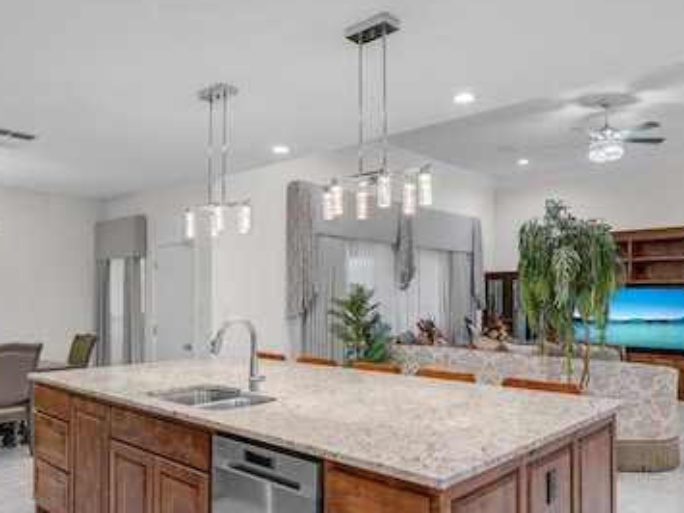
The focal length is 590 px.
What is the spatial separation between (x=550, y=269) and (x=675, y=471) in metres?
1.78

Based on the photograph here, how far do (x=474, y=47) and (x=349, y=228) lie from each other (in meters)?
3.48

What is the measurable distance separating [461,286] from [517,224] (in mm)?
1548

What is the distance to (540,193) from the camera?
8.94 meters

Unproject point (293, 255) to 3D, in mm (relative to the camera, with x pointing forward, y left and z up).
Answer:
(6028, 488, -2)

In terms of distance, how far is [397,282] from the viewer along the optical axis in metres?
7.30

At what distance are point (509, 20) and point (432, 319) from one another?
5.43 meters

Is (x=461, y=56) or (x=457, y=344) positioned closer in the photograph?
(x=461, y=56)

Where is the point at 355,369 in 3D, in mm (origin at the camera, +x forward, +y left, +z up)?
(3950, -91, -765)

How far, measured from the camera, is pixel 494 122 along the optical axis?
6199 millimetres

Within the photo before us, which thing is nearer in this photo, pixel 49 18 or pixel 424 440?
pixel 424 440

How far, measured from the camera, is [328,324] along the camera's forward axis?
6225 millimetres

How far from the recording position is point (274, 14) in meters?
2.81

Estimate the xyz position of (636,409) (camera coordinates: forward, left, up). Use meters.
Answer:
(4.31, -2.17, -1.14)

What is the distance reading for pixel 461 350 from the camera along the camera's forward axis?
546 cm

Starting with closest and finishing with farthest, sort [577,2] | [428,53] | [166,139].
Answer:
[577,2] → [428,53] → [166,139]

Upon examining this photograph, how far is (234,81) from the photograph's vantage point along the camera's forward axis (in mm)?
3645

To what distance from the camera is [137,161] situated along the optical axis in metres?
5.73

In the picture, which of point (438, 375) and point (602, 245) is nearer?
point (438, 375)

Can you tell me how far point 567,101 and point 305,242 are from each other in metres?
2.81

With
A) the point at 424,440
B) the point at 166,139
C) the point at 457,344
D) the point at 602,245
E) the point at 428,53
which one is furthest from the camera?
the point at 457,344

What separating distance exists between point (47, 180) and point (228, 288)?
2.39m

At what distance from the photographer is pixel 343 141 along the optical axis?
5.03 meters
